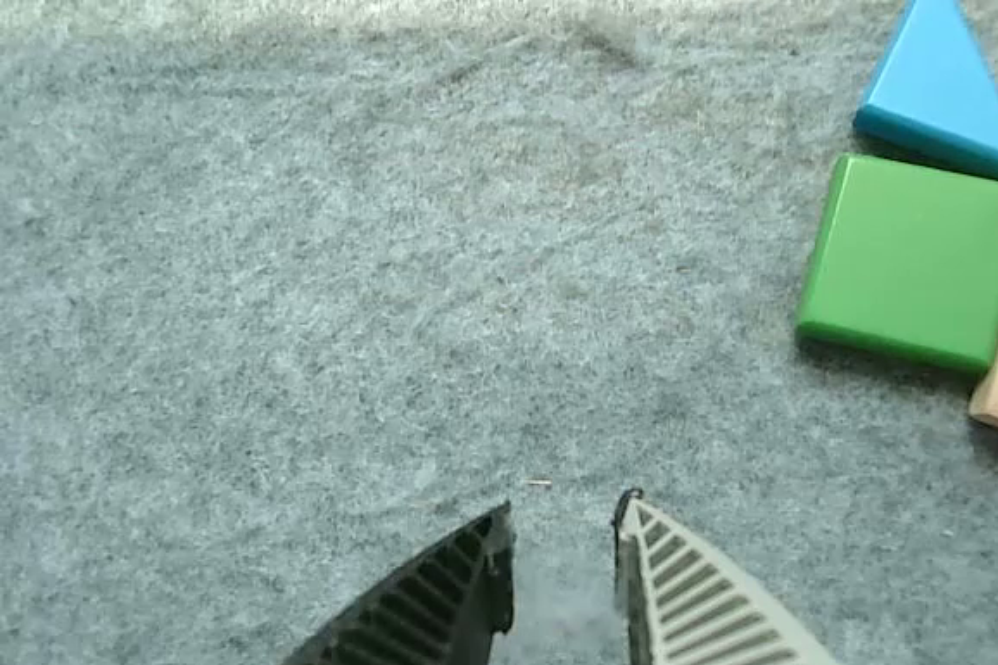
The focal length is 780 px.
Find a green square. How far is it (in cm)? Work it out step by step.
Location: (919, 242)
Edge pixels: (894, 353), (933, 169)
Size in pixels = sqrt((933 - 894)**2 + (353 - 169)**2) = 188 px
Real size ~ 3.5 cm
Distance = focal length * real size / size in pixels = 780 * 3.5 / 188 = 14.5 cm
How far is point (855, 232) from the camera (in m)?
0.15
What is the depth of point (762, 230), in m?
0.16
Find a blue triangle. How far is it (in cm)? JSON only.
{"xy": [934, 102], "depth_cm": 14.7}
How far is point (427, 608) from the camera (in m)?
0.11
